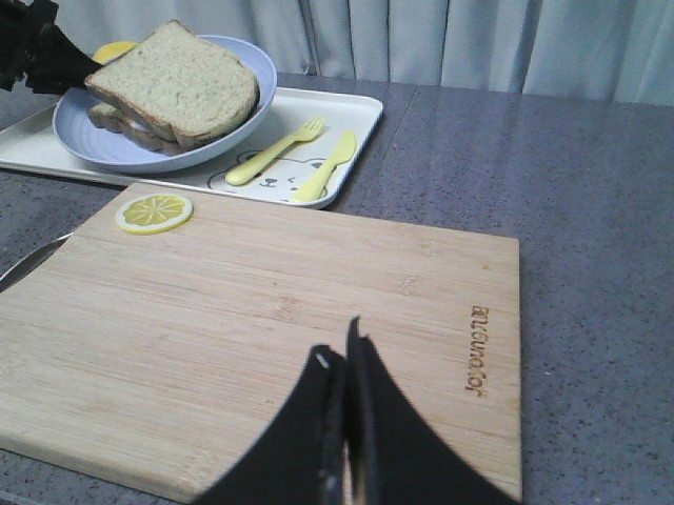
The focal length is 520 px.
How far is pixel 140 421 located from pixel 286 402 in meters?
0.20

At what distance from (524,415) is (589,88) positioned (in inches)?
21.01

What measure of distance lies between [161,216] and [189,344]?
141 mm

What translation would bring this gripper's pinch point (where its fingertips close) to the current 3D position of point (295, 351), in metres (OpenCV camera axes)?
(-0.025, 0.032, 0.181)

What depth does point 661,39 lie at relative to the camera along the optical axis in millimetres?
608

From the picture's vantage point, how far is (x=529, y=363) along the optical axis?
0.31 metres

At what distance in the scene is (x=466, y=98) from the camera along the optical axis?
0.67m

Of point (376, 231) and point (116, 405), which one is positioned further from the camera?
point (376, 231)

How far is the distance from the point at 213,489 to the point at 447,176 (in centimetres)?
46.4

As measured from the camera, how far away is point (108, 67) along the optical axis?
505 millimetres

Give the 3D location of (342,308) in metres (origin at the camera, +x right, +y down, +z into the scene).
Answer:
(0.006, 0.043, 0.326)

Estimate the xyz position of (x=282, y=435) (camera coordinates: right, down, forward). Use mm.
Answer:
(-8, 29, 78)

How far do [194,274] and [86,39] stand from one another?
0.66 metres

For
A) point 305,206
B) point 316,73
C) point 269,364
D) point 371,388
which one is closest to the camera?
point 371,388

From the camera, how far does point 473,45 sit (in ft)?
2.23

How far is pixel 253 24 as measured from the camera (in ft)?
2.48

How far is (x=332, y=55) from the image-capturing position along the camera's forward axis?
0.73m

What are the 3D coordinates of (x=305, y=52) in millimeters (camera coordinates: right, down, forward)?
(-39, -266, 735)

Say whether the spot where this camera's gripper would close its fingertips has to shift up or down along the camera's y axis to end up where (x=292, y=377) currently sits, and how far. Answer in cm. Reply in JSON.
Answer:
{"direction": "down", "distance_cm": 4.3}

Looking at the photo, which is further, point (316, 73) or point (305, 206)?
point (316, 73)

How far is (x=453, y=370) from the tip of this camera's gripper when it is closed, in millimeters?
184

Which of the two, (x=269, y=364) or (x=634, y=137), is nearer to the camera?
(x=269, y=364)

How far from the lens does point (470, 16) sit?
658 mm

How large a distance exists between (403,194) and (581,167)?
0.615 feet

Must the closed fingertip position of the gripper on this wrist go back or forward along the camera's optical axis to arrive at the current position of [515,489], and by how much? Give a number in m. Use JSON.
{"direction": "forward", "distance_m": 0.115}

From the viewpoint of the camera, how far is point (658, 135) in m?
0.58

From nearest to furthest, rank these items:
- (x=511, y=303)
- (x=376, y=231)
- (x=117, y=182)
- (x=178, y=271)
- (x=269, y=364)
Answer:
(x=269, y=364) → (x=511, y=303) → (x=178, y=271) → (x=376, y=231) → (x=117, y=182)
